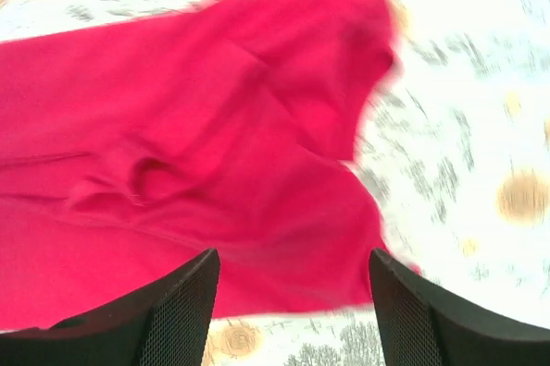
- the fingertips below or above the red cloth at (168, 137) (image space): Below
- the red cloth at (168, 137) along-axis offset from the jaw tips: 12.5 cm
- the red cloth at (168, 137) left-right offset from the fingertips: Left by 9.1 cm
